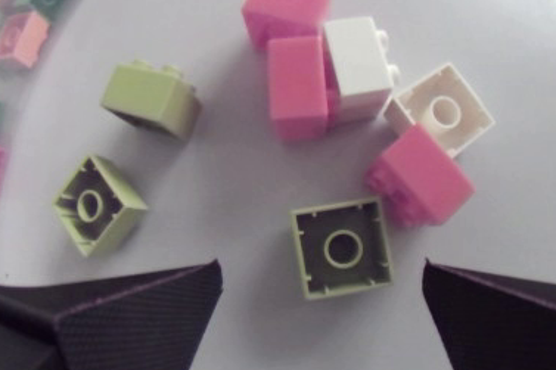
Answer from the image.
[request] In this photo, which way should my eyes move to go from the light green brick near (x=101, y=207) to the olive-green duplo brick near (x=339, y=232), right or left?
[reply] right
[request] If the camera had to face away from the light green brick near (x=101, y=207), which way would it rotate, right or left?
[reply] right
